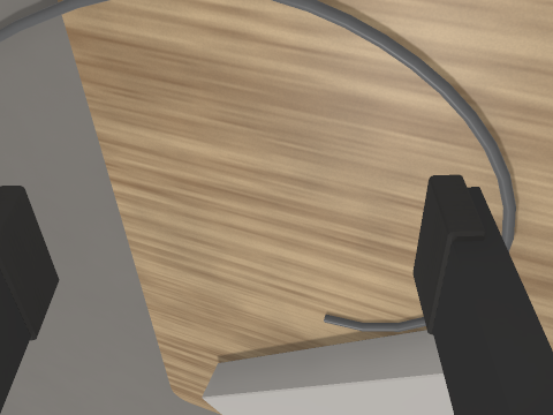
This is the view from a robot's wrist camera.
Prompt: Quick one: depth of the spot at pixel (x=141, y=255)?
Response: Depth: 0.326 m.

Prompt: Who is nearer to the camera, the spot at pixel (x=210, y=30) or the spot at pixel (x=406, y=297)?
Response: The spot at pixel (x=210, y=30) is in front.

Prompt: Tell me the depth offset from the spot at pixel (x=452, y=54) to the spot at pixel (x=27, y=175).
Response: 0.134 m behind.

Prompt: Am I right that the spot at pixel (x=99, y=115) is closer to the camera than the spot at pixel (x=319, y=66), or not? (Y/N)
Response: N

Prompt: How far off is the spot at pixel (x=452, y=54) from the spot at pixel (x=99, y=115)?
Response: approx 0.152 m

